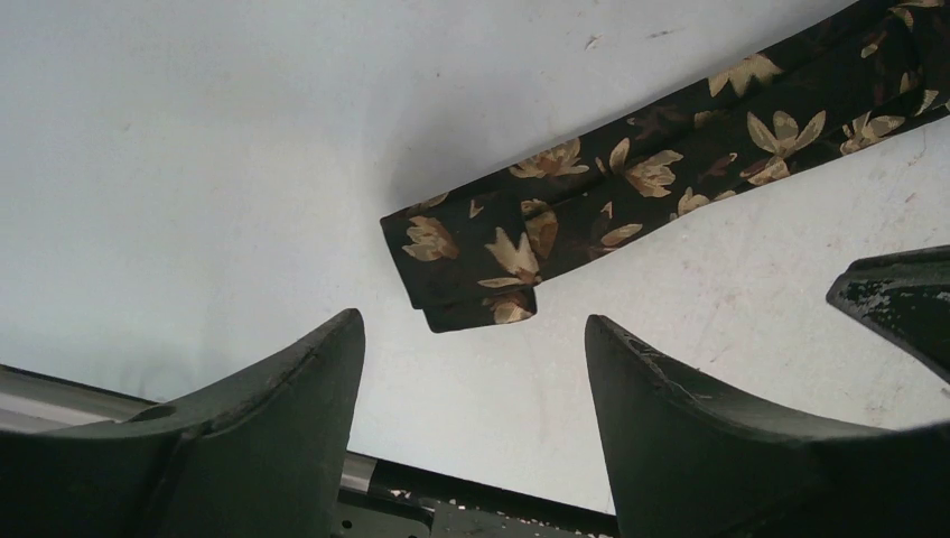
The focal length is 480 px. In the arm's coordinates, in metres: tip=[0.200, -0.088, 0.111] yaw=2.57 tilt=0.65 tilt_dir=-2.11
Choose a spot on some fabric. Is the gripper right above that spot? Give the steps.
Fabric: pixel (846, 84)
Where the gripper would land: (475, 285)
Error right in the image ≈ 0.163 m
Error up in the image ≈ 0.082 m
Image right, in the arm's axes = (cos(yaw), sin(yaw)) = (cos(2.57), sin(2.57)) = (-0.841, 0.541)
Image up, in the arm's axes = (-sin(yaw), cos(yaw)) = (-0.541, -0.841)
Move = error right · image right + error up · image up = 0.163 · (-0.841, 0.541) + 0.082 · (-0.541, -0.841) = (-0.181, 0.019) m
Target = tip + move = (0.200, -0.088) + (-0.181, 0.019) = (0.019, -0.069) m
Length of the move = √((-0.181)² + 0.019²) = 0.182 m
Lined up (within 0.02 m)? 0.182 ≥ 0.02, so no
